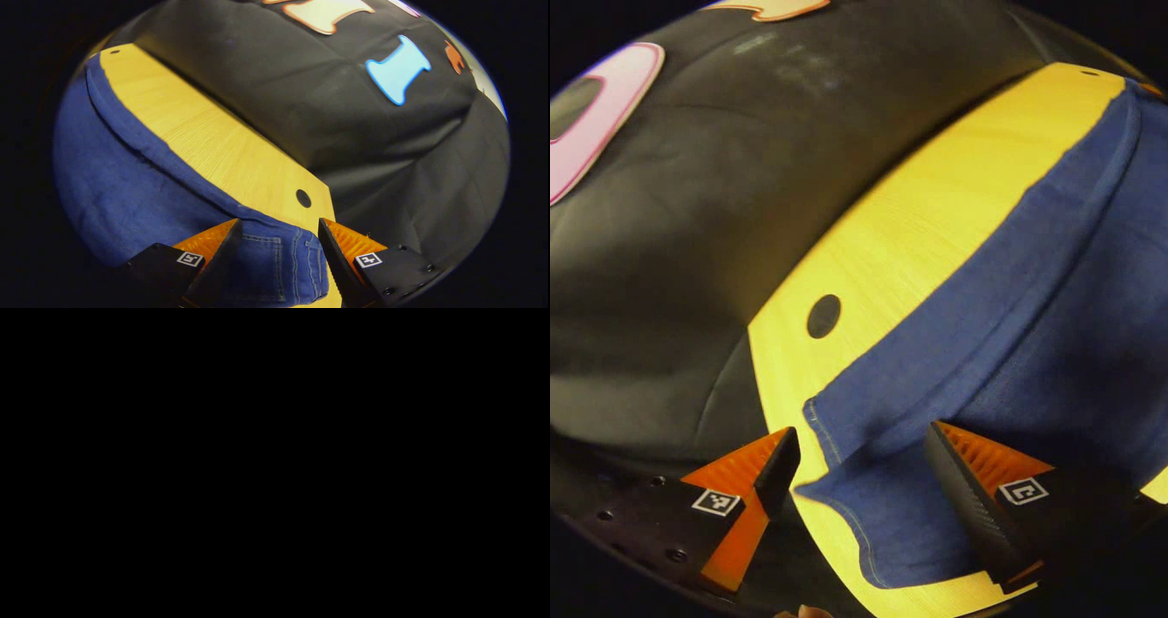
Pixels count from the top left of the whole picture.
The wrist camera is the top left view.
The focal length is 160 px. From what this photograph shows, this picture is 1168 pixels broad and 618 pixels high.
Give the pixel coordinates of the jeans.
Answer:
(133, 182)

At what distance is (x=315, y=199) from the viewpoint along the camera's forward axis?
38.7cm

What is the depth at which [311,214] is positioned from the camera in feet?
1.073

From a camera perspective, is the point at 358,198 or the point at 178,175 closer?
the point at 178,175

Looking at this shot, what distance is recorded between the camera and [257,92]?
0.312m

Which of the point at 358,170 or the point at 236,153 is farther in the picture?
the point at 358,170

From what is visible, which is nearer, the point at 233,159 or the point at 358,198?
the point at 233,159

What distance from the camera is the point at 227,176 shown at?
24.1 centimetres

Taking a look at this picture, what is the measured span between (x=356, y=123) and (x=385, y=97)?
117 millimetres

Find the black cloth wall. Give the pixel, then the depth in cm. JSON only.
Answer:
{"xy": [358, 125], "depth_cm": 34.6}

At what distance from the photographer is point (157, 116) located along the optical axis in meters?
0.204

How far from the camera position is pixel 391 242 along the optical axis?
39.0cm

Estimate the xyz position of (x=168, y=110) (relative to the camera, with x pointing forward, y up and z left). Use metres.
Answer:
(0.230, 0.096, 0.207)

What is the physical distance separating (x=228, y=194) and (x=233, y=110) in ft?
0.795

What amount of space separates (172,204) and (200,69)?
0.325m

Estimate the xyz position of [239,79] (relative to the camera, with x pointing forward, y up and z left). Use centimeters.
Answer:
(29.2, 18.6, 7.7)

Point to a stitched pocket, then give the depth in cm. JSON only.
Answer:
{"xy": [263, 263], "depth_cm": 15.7}

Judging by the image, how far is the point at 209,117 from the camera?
0.309 m

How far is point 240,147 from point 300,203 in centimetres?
19.6

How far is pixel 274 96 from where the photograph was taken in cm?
31.7
